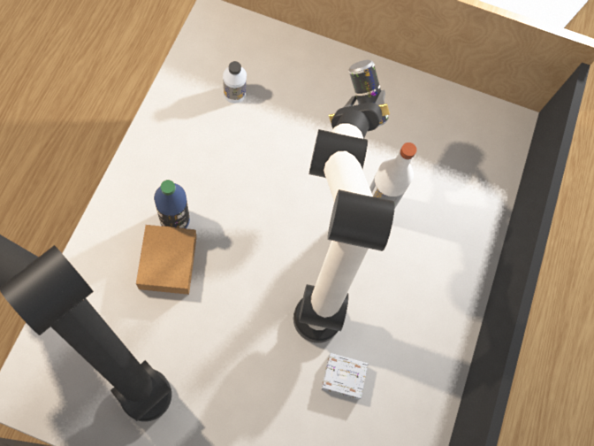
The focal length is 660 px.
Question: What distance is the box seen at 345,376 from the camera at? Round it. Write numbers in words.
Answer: One hundred forty-three centimetres

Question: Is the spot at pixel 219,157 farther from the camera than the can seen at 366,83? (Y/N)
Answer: Y

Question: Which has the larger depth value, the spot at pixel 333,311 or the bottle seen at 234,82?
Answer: The bottle seen at 234,82

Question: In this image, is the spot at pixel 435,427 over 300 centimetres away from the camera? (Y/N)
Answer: N

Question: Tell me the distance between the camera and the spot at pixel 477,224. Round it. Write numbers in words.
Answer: One hundred sixty-two centimetres

